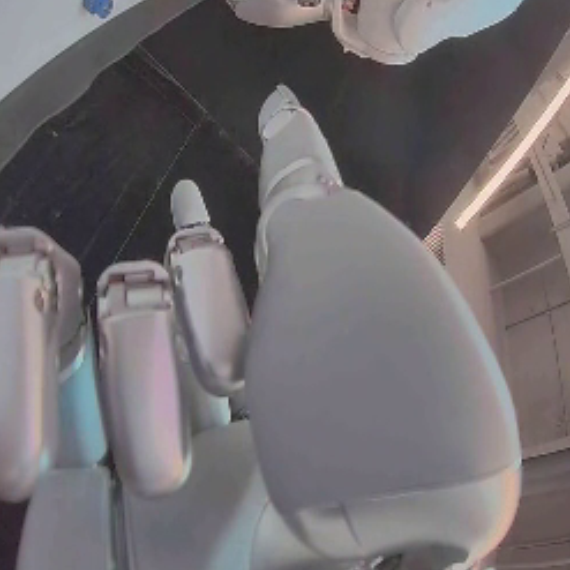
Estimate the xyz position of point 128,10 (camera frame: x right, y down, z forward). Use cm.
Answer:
(-17.4, -23.5, 26.0)

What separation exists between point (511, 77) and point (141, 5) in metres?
1.348

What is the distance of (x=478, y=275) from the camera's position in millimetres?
2417

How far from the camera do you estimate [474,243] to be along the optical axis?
254.4cm

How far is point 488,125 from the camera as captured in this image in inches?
42.48

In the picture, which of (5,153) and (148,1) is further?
(148,1)

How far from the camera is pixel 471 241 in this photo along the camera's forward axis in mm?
2514

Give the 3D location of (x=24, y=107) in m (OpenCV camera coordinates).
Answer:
(-0.229, -0.116, 0.197)

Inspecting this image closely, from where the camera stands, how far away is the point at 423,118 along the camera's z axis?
1061mm

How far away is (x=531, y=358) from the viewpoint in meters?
2.130

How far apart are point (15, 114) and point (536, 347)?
3.080 meters

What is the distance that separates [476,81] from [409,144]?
0.346 meters

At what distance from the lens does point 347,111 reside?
40.78 inches

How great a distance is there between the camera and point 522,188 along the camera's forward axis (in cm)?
237.6

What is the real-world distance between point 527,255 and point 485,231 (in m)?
0.433

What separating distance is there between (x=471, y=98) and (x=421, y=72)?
255mm

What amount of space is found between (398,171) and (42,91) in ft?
4.014

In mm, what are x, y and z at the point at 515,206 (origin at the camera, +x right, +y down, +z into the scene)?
(2140, -516, 2394)

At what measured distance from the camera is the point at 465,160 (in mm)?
1172
